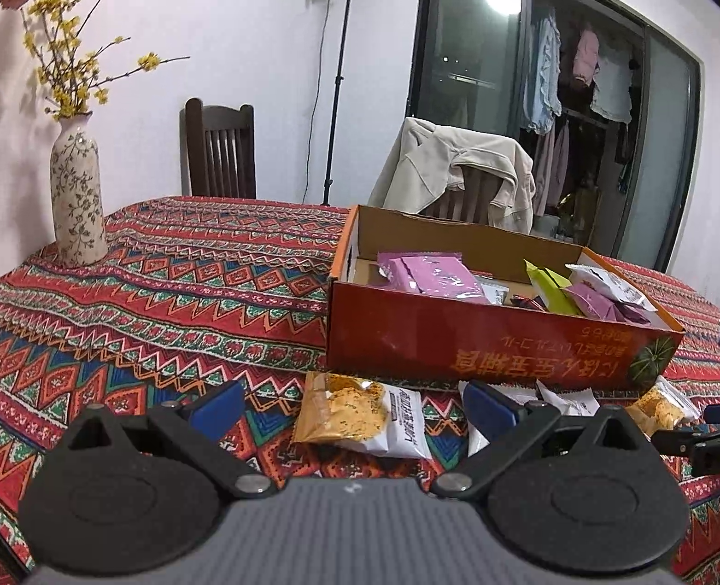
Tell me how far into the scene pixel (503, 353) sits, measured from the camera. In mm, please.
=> about 221mm
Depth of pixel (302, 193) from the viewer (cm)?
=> about 171.0cm
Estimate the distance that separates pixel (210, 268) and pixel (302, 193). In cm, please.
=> about 144.3cm
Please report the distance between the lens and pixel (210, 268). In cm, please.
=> about 35.6cm
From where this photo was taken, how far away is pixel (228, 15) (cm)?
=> about 70.0cm
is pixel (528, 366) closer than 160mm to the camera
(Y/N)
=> N
